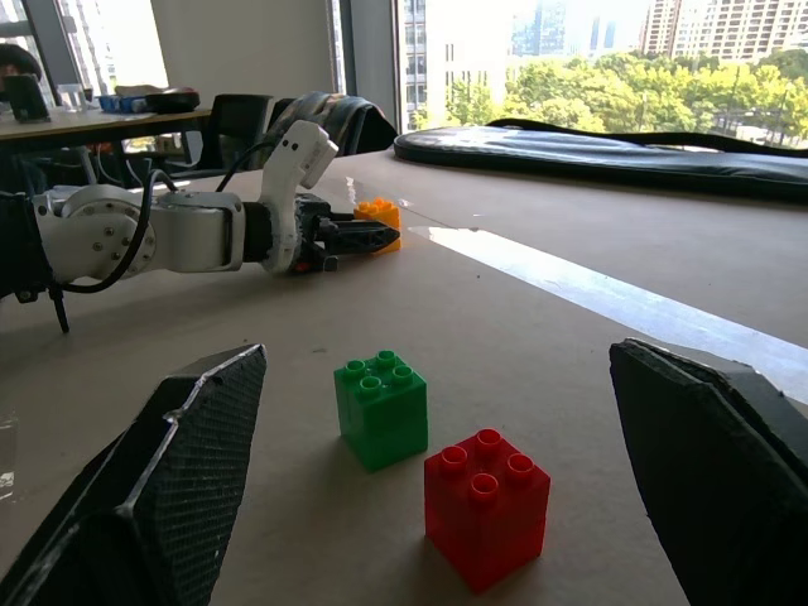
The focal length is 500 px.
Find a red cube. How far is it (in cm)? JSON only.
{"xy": [486, 493], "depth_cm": 15.6}
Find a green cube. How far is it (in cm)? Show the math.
Location: (380, 392)
Opposite edges: (377, 355), (389, 463)
Apparent size = √((389 - 377)² + (463 - 355)²) = 109 px
Physical size ≈ 4.9 cm
Depth = focal length × physical size / apparent size = 500 × 4.9 / 109 = 22.5 cm
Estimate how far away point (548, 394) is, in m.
0.262
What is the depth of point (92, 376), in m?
0.299
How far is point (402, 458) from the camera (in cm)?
22.8
